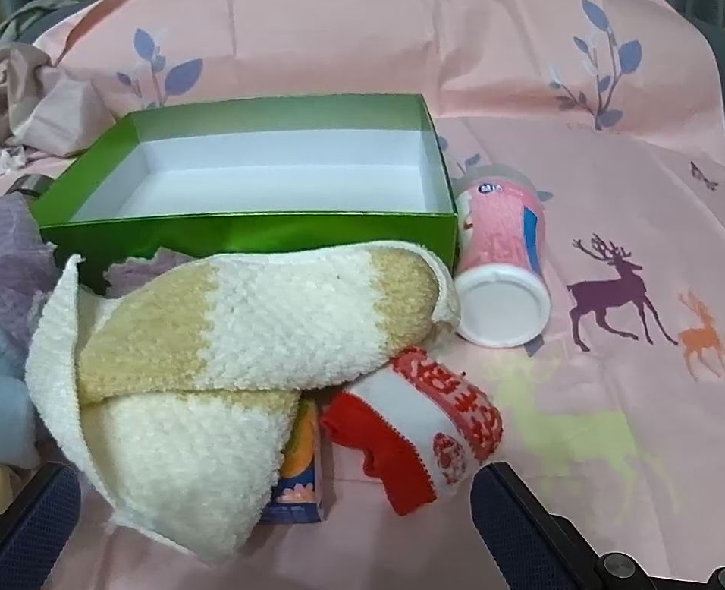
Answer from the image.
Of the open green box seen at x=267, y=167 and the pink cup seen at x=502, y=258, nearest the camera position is the pink cup.
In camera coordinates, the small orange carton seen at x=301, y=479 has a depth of 7 in.
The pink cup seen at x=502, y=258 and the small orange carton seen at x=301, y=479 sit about 6 in from each other.
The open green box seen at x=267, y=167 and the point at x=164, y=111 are 4 in apart.
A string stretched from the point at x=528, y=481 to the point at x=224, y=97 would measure 21 in.
